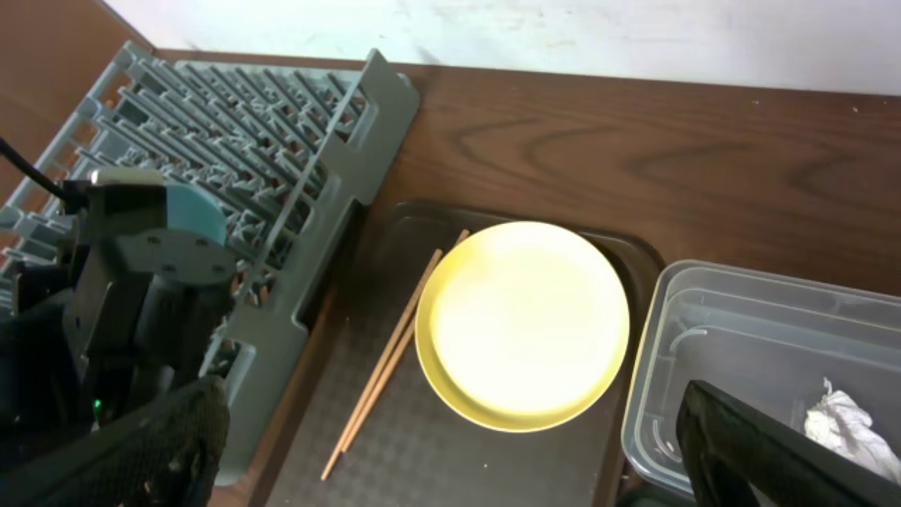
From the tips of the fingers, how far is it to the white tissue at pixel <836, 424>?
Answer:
13.0 inches
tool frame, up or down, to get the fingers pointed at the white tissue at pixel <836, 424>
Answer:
down
